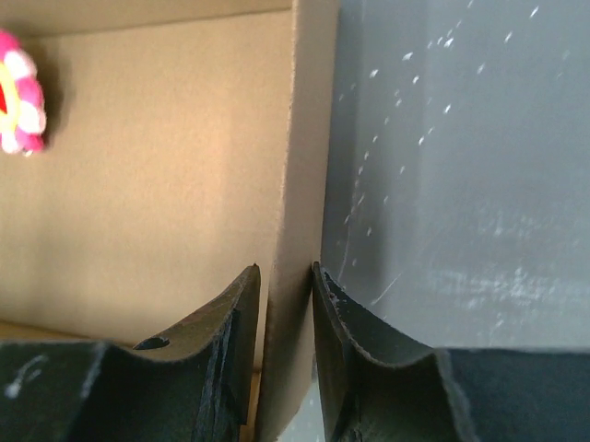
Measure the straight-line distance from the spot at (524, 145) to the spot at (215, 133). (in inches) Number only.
5.3
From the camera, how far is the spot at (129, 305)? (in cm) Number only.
19.2
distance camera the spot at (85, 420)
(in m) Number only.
0.029
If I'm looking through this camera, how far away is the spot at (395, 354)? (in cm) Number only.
6.6
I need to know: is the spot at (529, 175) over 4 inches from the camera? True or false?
true
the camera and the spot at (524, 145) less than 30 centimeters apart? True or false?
true
